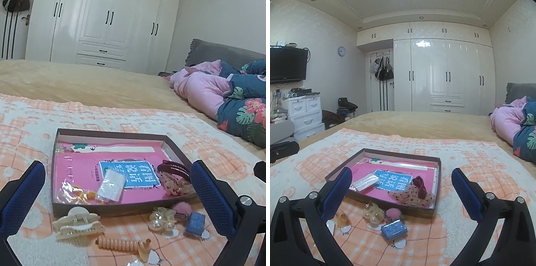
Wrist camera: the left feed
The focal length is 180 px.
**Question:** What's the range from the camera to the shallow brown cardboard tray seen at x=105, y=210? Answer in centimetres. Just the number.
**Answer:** 25.2

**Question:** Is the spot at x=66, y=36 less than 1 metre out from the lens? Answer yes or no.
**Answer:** No

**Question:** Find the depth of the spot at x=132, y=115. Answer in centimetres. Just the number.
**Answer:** 67.3

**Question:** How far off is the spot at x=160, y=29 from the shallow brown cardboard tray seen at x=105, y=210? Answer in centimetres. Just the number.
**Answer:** 303.9

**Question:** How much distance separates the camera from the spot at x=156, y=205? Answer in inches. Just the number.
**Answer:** 11.2

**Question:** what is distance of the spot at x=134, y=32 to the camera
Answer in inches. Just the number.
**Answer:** 98.4

